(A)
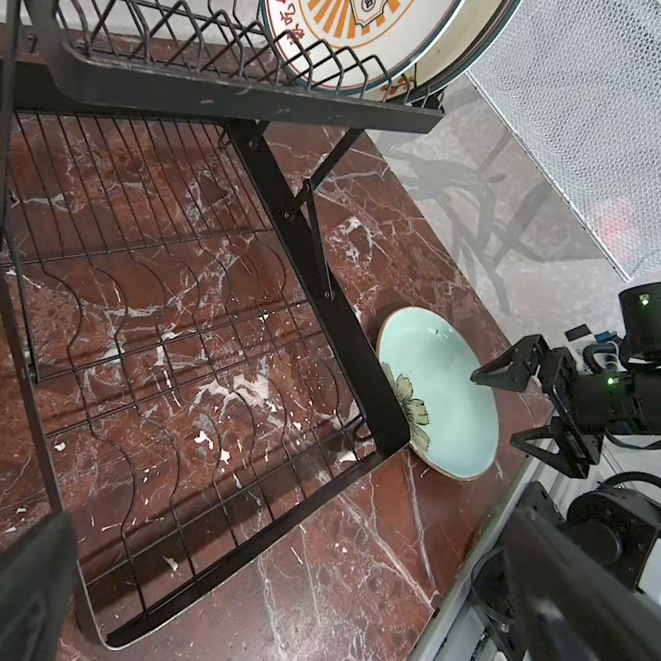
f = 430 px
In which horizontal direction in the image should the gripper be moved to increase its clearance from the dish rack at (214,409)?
Right
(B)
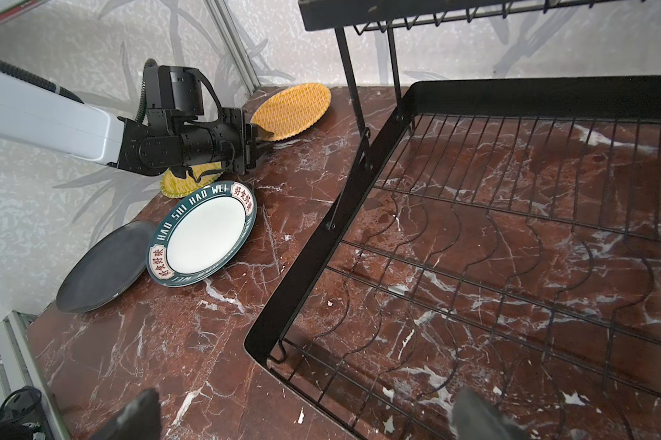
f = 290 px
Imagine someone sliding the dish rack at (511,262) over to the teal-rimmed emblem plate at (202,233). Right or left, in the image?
Left
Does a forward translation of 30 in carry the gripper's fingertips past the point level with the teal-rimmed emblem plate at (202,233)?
Yes
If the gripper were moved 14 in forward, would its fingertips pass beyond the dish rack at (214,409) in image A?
Yes
